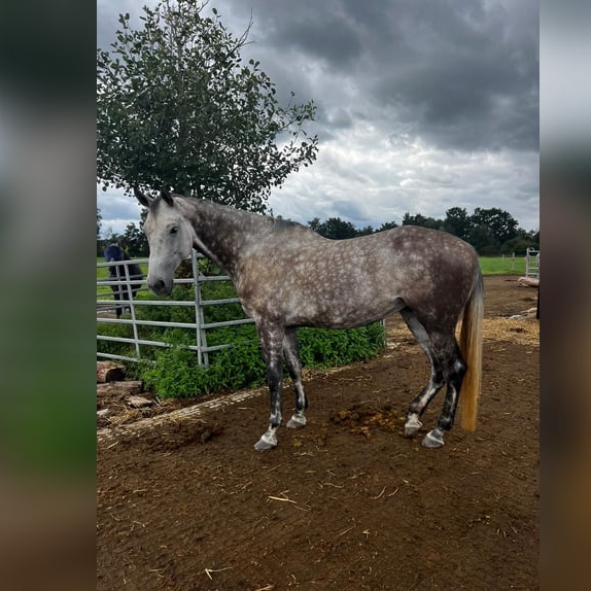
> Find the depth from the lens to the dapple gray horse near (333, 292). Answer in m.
3.42
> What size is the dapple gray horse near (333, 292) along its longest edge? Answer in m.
2.62
